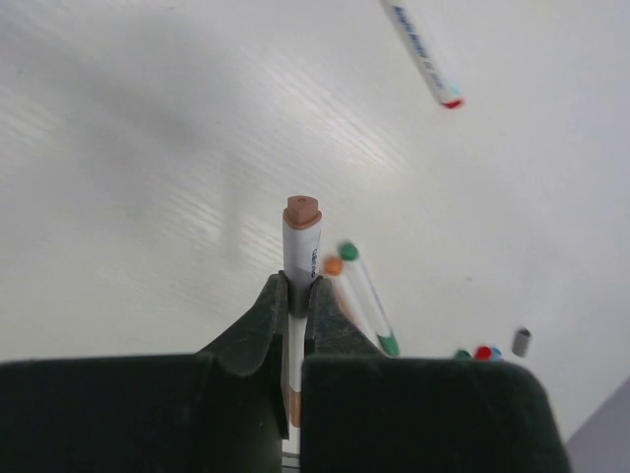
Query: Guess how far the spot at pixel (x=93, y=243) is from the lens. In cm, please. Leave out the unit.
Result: 19.8
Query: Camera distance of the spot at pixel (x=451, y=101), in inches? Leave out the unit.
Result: 9.3
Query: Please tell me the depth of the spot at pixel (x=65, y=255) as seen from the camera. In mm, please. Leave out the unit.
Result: 195
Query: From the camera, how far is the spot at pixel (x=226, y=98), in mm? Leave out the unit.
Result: 190
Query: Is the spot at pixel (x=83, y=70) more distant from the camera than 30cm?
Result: No.
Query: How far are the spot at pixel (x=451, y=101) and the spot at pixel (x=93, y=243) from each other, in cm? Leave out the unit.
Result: 22.1
